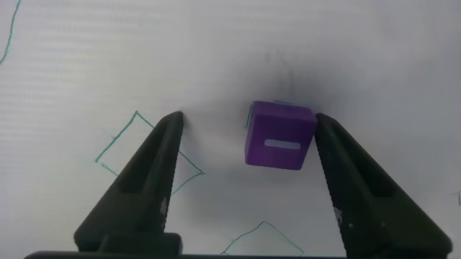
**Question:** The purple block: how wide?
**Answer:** I'd put it at 30 mm.

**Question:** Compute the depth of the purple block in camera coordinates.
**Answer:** About 108 mm.

